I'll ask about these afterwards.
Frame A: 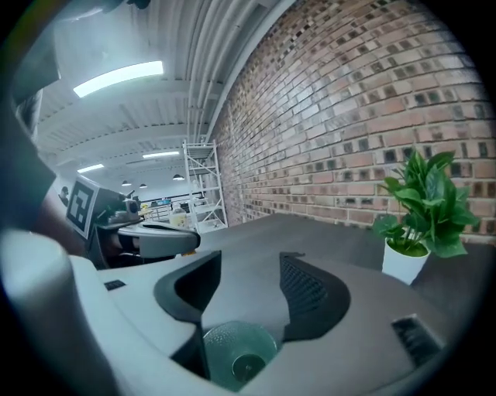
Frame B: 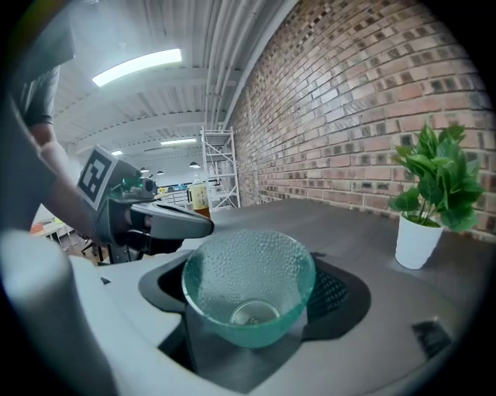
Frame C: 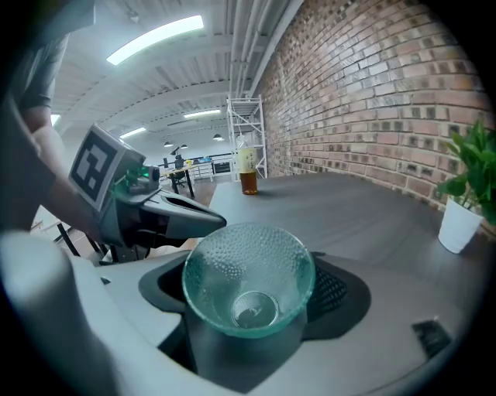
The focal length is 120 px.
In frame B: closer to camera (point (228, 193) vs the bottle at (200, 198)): the bottle at (200, 198)
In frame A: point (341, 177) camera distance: 44.1 cm
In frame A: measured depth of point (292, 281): 8.0 cm
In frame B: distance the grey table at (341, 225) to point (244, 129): 176.4 cm
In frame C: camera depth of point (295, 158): 120.2 cm
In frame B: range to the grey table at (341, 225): 33.4 cm
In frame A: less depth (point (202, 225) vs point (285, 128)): point (285, 128)
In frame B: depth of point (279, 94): 77.5 cm
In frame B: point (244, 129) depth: 165.2 cm
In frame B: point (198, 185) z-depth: 42.6 cm
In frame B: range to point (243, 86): 138.2 cm
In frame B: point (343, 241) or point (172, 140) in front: point (343, 241)
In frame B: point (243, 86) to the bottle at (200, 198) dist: 191.7 cm
